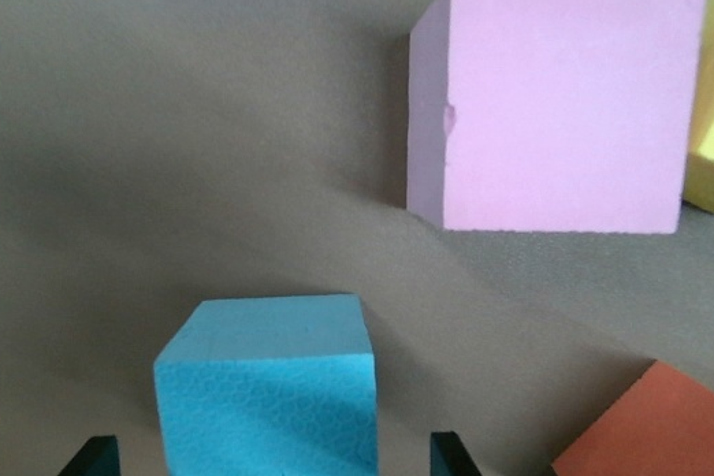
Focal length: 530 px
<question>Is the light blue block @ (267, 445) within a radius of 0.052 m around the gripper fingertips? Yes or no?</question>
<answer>Yes</answer>
